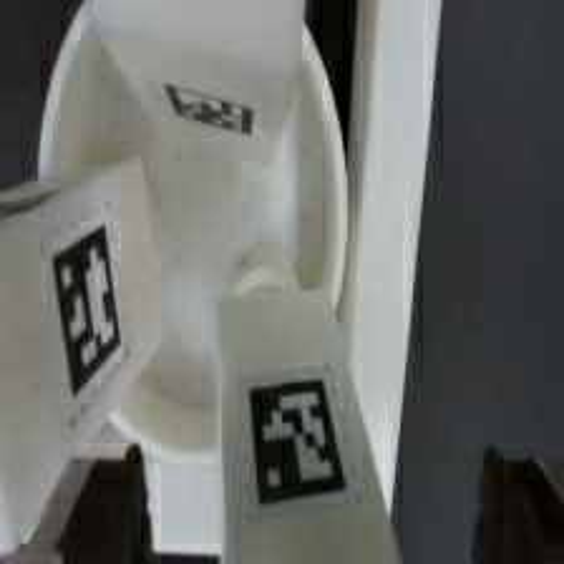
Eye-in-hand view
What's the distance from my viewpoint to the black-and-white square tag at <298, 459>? approximately 0.094 m
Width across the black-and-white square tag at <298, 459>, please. approximately 0.024 m
